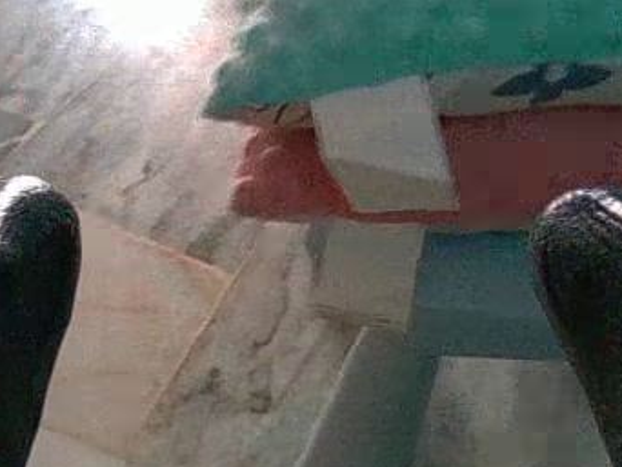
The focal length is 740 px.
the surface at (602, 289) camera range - 4 inches.
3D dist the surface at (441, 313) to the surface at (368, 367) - 4 inches.
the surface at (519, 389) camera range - 28 inches.
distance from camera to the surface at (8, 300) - 3 inches.
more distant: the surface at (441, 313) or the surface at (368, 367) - The surface at (368, 367).
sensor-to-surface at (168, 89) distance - 38 inches.
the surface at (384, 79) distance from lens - 12 inches.
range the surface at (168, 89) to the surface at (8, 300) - 37 inches.
